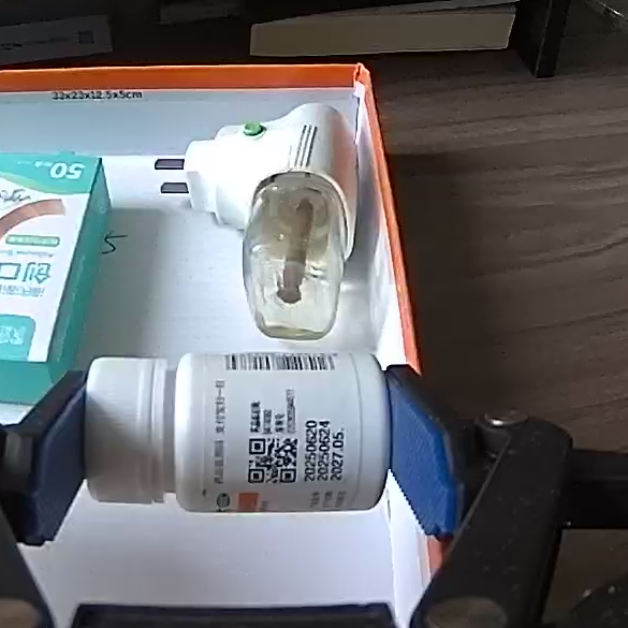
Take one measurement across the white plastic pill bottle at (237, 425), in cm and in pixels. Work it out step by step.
Physical size: about 2.7 cm
Edges: (237, 354), (237, 512)
Size in pixels = 512 - 354 = 158 px
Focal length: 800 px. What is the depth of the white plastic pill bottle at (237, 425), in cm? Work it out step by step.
Distance = focal length * physical size / size in pixels = 800 * 2.7 / 158 = 13.7 cm
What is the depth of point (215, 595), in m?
0.22
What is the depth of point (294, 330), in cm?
27.5
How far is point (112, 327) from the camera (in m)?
0.30
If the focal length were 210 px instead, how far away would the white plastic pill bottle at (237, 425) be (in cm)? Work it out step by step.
Distance = focal length * physical size / size in pixels = 210 * 2.7 / 158 = 3.6 cm
